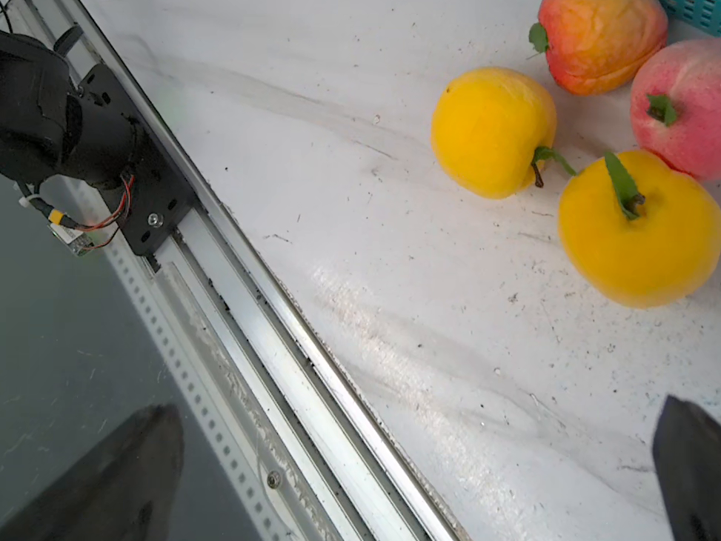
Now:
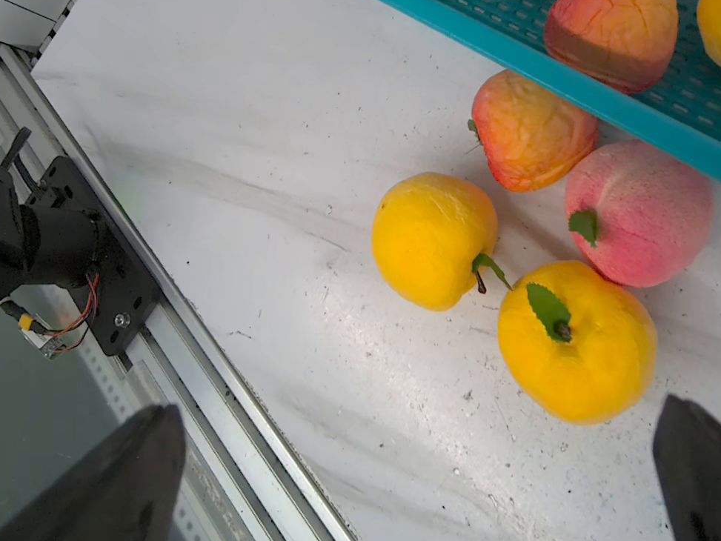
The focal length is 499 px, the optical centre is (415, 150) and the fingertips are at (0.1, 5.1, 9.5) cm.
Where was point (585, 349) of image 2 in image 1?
[654, 225]
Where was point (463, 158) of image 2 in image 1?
[523, 64]
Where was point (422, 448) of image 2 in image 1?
[462, 348]
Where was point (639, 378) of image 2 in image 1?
[708, 257]
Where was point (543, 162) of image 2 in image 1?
[612, 56]
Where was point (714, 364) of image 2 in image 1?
out of view
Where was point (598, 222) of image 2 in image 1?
[673, 104]
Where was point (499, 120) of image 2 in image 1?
[572, 10]
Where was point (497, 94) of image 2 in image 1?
out of view
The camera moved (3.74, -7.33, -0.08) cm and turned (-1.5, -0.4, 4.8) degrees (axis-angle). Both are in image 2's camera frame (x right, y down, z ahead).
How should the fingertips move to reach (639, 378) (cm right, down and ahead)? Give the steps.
Same point in image 1: (708, 257)
Lens distortion: small
Corrected for the turn = (708, 257) rotated by (1.5, 0.4, -4.8) degrees = (719, 219)
Disparity in y = 219 - 378 = -159 px
Pixels from centre = 219 - 150 = 69 px
Depth = (focal length * move down - pixels from centre * move ahead) / disparity = (499 * (-7.33) - 69 * (-0.08)) / (-159) = (-3657.67 - (-5.52)) / (-159) = -3652.15 / (-159) = 23.0 cm
Right of the camera: about 10.4 cm
Down from the camera: about 9.8 cm
Offset = (right, down, depth) - fingertips = (10.4, 9.8, 23.0) - (0.1, 5.1, 9.5) = (10.3, 4.7, 13.5) cm
Between the fingers? no
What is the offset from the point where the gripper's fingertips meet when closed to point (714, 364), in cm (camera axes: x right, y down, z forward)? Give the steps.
Same point in image 1: out of view, so can't triangulate
Estimated depth: about 27.8 cm
Right of the camera: about 16.8 cm
Down from the camera: about 11.2 cm
Offset = (right, down, depth) - fingertips = (16.8, 11.2, 27.8) - (0.1, 5.1, 9.5) = (16.7, 6.1, 18.3) cm
Between the fingers? no
